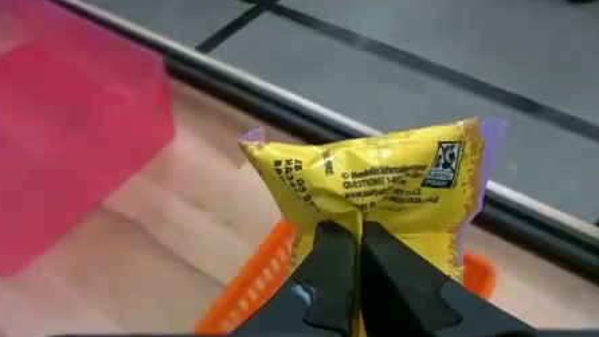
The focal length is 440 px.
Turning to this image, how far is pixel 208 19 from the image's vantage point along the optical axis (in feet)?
6.466

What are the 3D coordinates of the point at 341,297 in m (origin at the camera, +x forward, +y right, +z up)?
(0.068, 0.007, -0.020)

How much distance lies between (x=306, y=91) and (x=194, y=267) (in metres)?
1.385

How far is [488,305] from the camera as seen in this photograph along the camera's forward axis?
0.209ft

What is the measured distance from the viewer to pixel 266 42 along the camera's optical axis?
72.54 inches

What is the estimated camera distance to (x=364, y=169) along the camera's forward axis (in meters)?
0.102

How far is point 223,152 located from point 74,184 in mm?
109

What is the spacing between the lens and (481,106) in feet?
4.951

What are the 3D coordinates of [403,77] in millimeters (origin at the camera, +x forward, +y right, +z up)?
(1635, 395, 345)

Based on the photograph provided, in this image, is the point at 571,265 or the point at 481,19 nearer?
the point at 571,265

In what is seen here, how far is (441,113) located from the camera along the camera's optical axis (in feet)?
4.940

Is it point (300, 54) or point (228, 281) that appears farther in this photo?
point (300, 54)

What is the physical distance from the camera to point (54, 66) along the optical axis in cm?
44.4

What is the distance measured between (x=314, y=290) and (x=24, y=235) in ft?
0.947

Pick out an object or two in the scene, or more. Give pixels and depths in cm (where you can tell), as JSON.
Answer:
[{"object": "yellow-orange packet", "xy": [380, 188], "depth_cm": 10.3}, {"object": "orange bin", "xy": [257, 296]}]

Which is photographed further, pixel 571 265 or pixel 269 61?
pixel 269 61

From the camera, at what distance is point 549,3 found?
1.872 metres

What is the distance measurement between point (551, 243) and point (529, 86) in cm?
151.6
